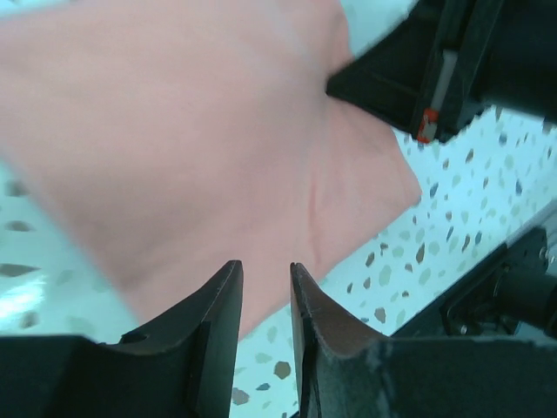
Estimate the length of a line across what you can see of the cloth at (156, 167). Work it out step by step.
Actual size ≈ 29.1 cm
Edges: (15, 167), (408, 167)
Apparent size = 408 - 15 = 393 px
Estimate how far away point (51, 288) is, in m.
0.195
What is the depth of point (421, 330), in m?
0.366
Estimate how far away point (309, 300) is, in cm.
9.8
